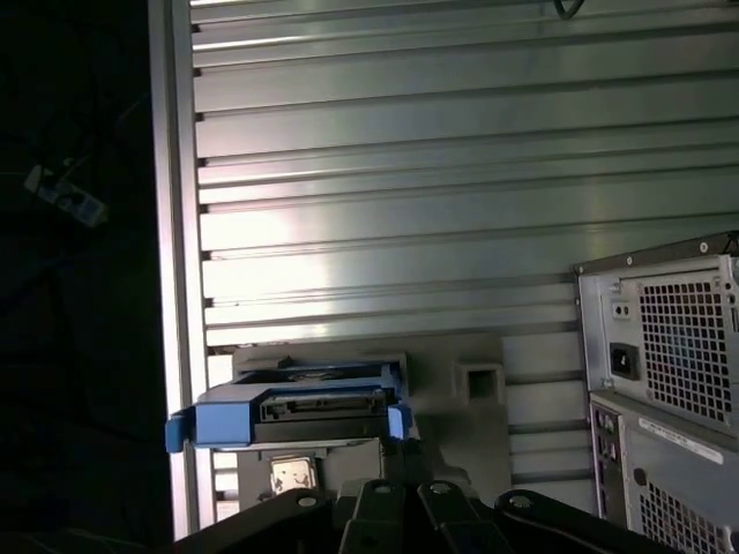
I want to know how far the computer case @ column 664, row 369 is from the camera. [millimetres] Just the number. 281
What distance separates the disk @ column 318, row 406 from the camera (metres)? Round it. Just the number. 0.22
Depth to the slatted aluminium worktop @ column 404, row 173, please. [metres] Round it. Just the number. 0.38
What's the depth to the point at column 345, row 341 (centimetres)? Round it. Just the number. 37
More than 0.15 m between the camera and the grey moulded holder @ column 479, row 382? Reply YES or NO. YES
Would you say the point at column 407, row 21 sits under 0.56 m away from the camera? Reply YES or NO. YES
